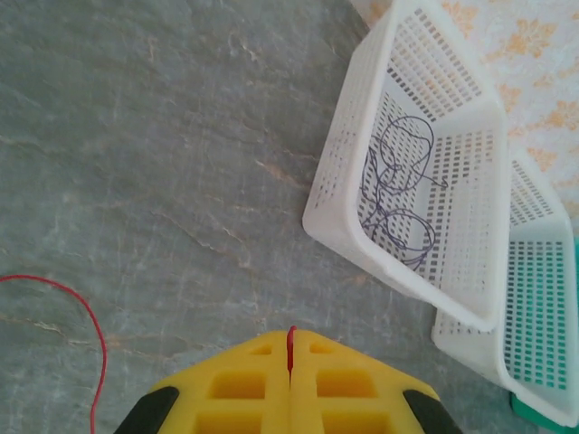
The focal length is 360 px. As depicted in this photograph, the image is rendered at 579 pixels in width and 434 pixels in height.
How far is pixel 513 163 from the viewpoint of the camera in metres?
0.547

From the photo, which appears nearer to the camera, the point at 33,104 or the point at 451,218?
the point at 33,104

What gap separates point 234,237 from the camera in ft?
1.063

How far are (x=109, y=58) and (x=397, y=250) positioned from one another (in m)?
0.379

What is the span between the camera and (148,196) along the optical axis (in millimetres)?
282

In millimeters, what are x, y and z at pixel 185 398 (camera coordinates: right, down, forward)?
(-17, 31, 61)

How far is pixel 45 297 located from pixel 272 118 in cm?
25.7

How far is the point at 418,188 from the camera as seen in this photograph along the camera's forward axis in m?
0.515

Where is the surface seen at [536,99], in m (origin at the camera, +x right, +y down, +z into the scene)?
(0.368, -0.172, 0.514)

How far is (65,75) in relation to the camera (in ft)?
0.847

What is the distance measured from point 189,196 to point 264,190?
3.13 inches

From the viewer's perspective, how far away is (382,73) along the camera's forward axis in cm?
32.4

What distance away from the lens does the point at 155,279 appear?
0.901 feet

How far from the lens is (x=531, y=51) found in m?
0.467

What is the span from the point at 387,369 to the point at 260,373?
0.084ft

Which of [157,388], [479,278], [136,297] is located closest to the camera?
[157,388]
